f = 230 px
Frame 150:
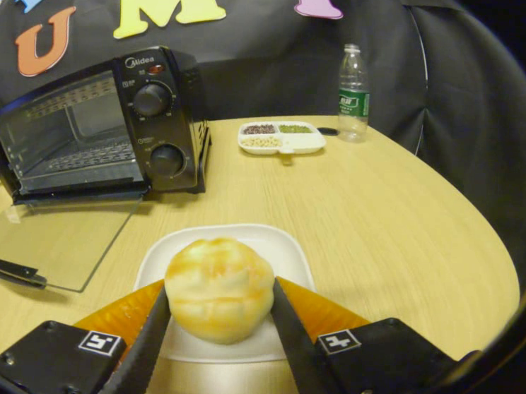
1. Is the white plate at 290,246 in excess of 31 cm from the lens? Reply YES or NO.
NO
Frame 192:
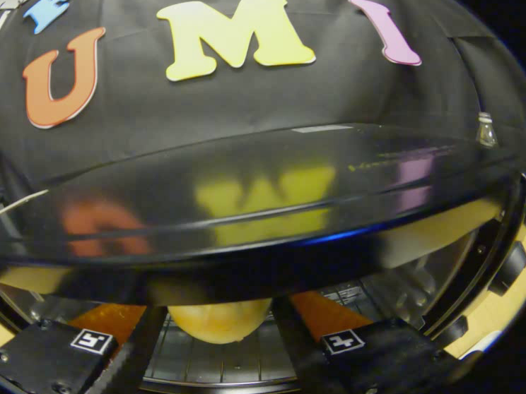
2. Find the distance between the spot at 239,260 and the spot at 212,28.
58.2 cm
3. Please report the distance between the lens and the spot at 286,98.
45.4 cm
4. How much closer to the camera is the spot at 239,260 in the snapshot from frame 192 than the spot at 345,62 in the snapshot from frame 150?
29.2 cm
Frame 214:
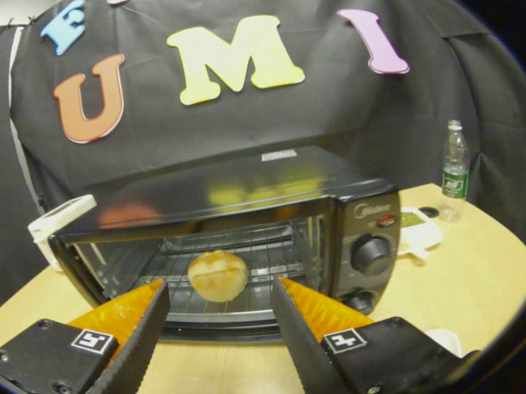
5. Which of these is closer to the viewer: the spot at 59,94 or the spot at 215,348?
the spot at 215,348
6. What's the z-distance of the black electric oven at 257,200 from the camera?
18.2 cm
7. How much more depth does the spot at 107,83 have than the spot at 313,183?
28.3 cm
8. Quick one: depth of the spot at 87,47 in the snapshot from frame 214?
42.5 cm
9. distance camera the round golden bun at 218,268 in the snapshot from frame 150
11.4 cm
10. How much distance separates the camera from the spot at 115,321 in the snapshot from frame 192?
7.2 cm
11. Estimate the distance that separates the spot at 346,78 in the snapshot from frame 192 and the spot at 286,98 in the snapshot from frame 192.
18.4 cm
